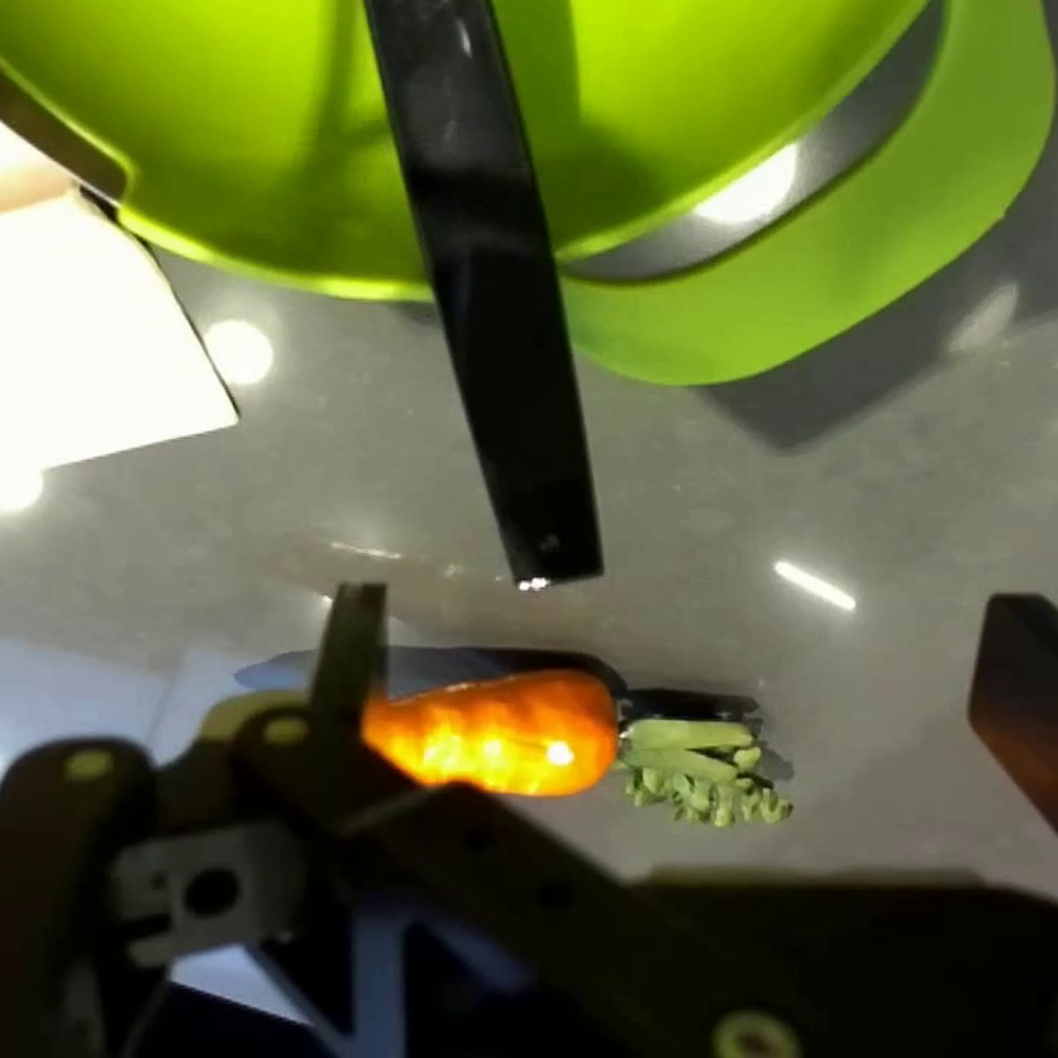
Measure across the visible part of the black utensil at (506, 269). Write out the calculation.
Actual size ≈ 2.1 cm
Edges: (432, 287), (554, 259)
Size in the image = √((554 − 432)² + (287 − 259)²) = 125 px
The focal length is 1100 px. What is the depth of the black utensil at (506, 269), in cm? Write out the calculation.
Depth = focal length × actual size / size in the image = 1100 × 2.1 / 125 = 18.5 cm
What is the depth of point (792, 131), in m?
0.172
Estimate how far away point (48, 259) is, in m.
0.280
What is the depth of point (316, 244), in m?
0.204
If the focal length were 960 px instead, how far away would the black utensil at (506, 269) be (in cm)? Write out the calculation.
Depth = focal length × actual size / size in the image = 960 × 2.1 / 125 = 16.1 cm
